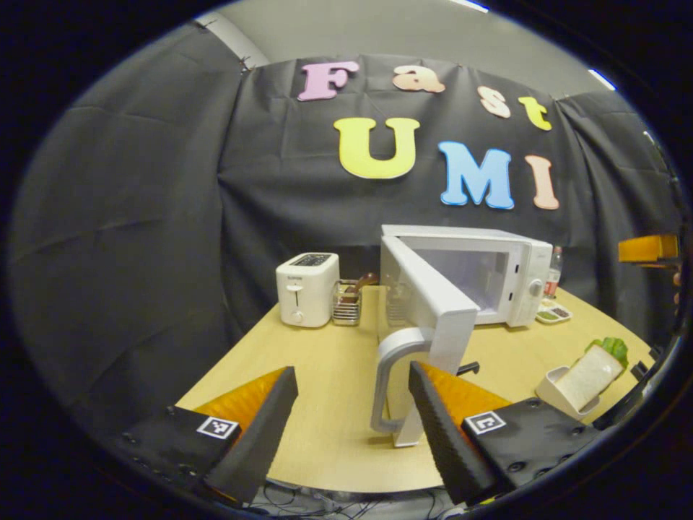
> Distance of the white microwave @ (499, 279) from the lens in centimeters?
51.4
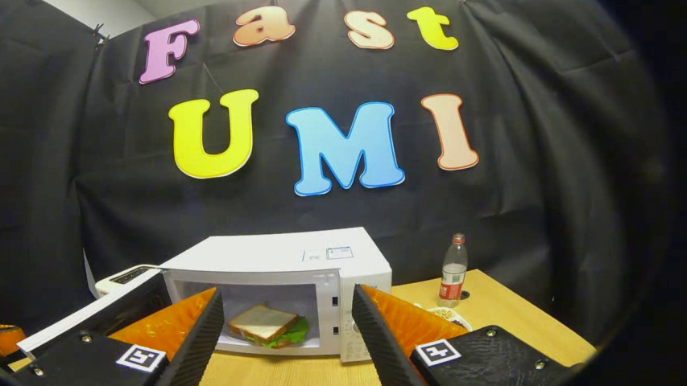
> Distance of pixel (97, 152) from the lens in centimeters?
61.4
